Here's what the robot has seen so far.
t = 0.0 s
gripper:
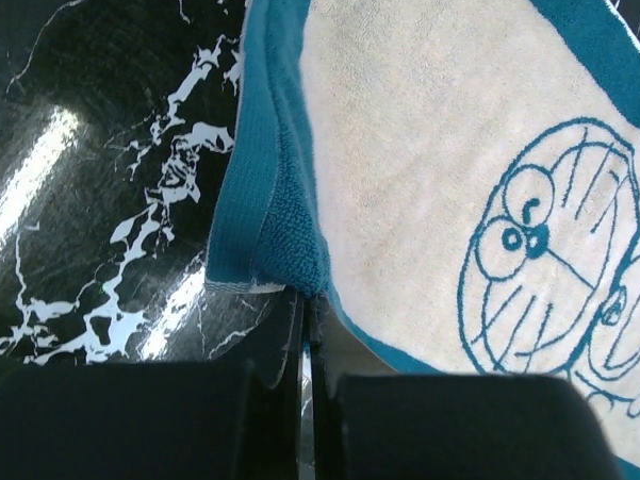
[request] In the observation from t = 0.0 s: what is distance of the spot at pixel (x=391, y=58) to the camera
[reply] 25.7 cm
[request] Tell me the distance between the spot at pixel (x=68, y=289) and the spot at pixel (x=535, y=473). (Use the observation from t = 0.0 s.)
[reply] 23.1 cm
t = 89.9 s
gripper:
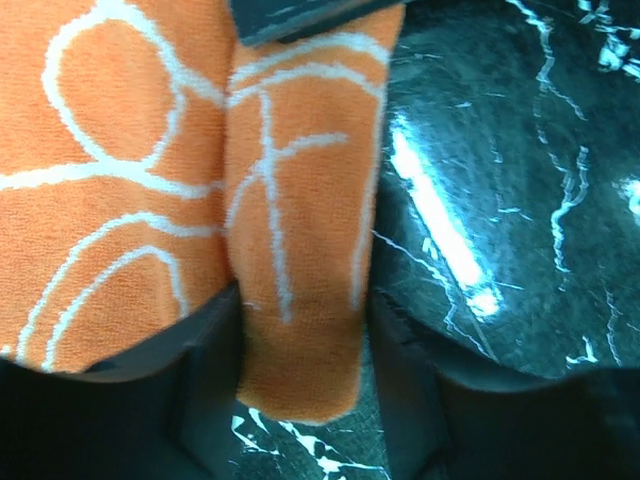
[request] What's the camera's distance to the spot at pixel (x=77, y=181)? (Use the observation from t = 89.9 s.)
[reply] 12.9 cm
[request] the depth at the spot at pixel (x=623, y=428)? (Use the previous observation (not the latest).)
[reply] 3.1 cm
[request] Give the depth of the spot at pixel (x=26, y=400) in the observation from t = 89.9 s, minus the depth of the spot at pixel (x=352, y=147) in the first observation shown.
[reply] -22.1 cm
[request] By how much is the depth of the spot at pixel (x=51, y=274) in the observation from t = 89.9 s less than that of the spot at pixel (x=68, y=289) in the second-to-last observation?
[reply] 7.4 cm
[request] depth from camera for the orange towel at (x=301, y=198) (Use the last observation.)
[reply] 11.8 cm
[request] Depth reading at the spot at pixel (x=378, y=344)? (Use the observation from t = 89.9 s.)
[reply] 12.6 cm
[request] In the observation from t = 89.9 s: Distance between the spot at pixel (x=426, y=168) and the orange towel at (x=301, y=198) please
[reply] 5.1 cm
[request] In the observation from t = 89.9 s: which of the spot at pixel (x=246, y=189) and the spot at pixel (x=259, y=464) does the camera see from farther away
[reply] the spot at pixel (x=259, y=464)
